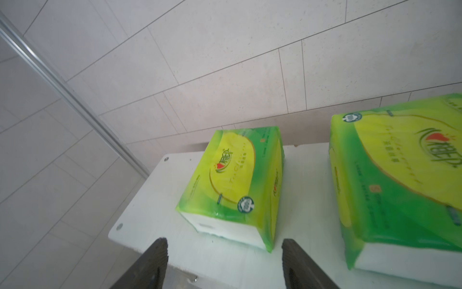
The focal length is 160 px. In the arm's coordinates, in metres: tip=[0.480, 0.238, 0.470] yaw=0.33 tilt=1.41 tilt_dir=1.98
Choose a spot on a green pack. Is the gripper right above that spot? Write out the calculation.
Green pack: at (395, 148)
Spot straight below the gripper: below the image
Error right in the image ≈ 0.131 m
Error up in the image ≈ 0.058 m
Image right, in the arm's axes = (cos(yaw), sin(yaw)) = (cos(0.33), sin(0.33)) = (0.946, 0.324)
Image up, in the arm's axes = (-sin(yaw), cos(yaw)) = (-0.324, 0.946)
Move = error right × image right + error up × image up = 0.131 × (0.946, 0.324) + 0.058 × (-0.324, 0.946) = (0.105, 0.097) m
Target = tip + move = (0.480, 0.238) + (0.105, 0.097) = (0.585, 0.335) m
Distance to move = √(0.105² + 0.097²) = 0.143 m
Lined up (within 0.02 m)? 0.143 ≥ 0.02, so no
